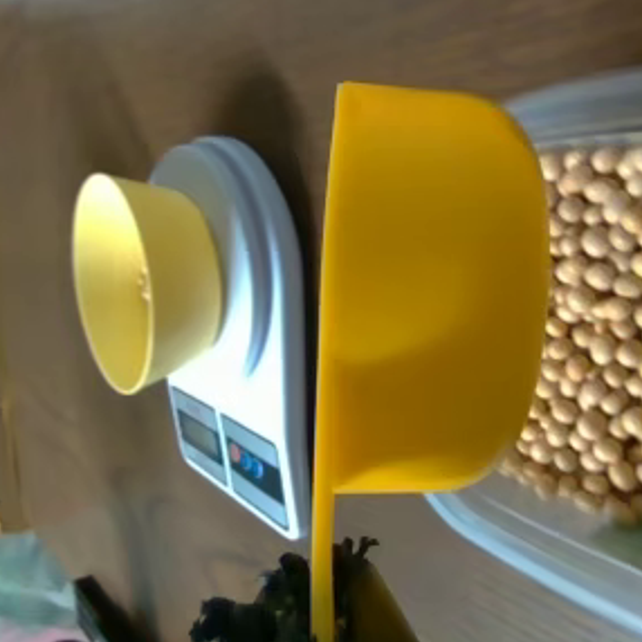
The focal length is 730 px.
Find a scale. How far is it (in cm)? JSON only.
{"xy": [234, 391], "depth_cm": 42.3}
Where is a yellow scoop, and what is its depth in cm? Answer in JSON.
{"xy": [434, 225], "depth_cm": 9.7}
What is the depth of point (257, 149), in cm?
40.6
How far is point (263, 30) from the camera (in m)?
0.38
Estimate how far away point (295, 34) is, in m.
0.36
